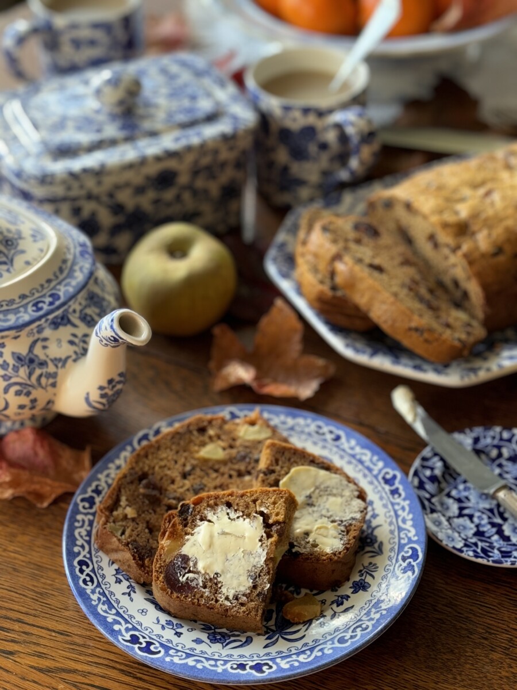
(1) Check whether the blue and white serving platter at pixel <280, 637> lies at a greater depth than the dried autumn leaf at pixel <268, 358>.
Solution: No
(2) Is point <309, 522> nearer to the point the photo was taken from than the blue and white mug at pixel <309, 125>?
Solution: Yes
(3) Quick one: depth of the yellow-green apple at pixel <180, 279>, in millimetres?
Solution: 733 mm
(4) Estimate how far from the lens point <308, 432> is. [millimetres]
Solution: 671 mm
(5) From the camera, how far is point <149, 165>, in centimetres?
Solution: 75.6 cm
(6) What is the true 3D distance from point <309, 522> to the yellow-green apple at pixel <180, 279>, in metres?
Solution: 0.201 m
